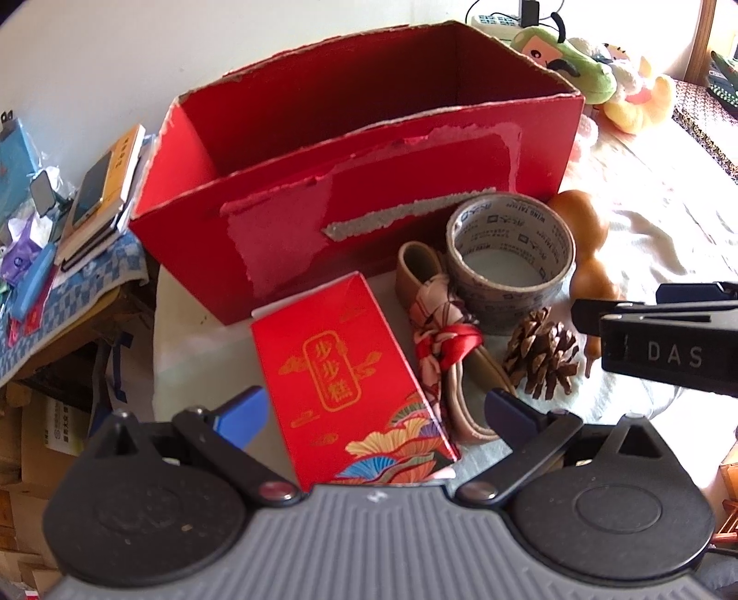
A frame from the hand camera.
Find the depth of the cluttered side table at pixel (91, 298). Depth: 12.6in.
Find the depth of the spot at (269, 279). Depth: 8.8in.
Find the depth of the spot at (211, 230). Depth: 6.8in.
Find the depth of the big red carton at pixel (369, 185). Depth: 7.3in.
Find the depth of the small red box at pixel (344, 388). Depth: 7.2in.
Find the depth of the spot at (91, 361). Depth: 24.5in.
